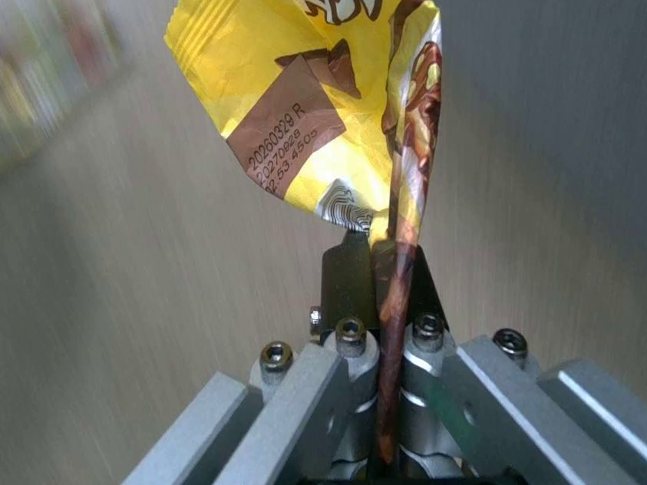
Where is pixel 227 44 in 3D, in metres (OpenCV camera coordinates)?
(-0.036, -0.056, 0.138)

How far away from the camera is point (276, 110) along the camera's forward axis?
14.2 cm

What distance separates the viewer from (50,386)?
275 mm

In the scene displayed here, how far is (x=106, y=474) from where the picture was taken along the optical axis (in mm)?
258

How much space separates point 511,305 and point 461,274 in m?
0.039

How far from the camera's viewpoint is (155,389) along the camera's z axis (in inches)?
10.65

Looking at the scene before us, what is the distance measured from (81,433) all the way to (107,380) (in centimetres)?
3.0

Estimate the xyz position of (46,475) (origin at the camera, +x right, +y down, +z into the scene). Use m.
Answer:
(-0.191, 0.121, 0.263)

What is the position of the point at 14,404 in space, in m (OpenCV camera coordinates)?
(-0.222, 0.088, 0.274)

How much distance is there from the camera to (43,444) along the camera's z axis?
0.877ft

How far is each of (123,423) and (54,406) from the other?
0.054 meters

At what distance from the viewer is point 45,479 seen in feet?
0.860

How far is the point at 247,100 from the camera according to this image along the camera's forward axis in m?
0.143

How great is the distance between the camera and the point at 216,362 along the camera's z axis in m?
0.273

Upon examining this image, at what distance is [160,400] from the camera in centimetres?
26.8

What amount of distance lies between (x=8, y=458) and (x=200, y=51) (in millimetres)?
274

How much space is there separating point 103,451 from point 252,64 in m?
0.237

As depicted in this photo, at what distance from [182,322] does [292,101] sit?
7.42 inches
